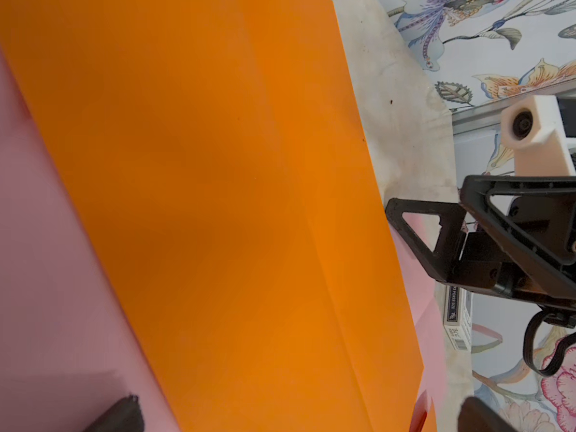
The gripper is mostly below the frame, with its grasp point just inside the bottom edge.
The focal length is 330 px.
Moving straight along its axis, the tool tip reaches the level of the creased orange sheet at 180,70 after 6.5 centimetres.
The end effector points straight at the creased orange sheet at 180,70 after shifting 4.3 centimetres to the left and 8.4 centimetres up.
